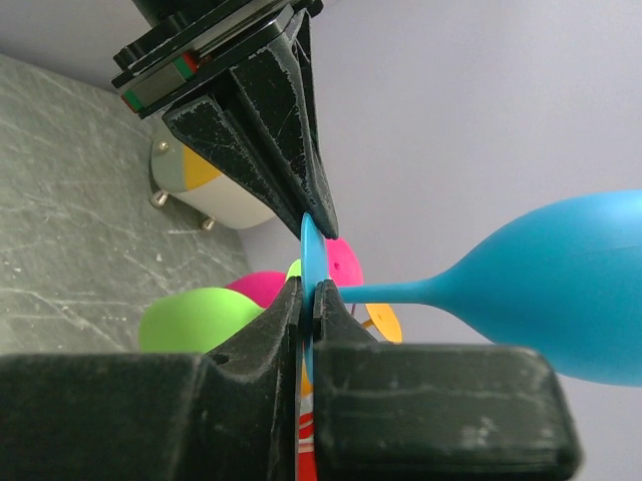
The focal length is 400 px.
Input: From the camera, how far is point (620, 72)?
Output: Point (620, 72) lies at roughly 65.1 centimeters from the camera.
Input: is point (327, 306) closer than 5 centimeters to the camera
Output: Nope
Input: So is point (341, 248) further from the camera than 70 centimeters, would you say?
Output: Nope
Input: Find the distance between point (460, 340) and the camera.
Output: Point (460, 340) lies at roughly 76.4 centimeters from the camera.
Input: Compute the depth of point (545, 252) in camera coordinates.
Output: Point (545, 252) sits 14.9 centimeters from the camera.
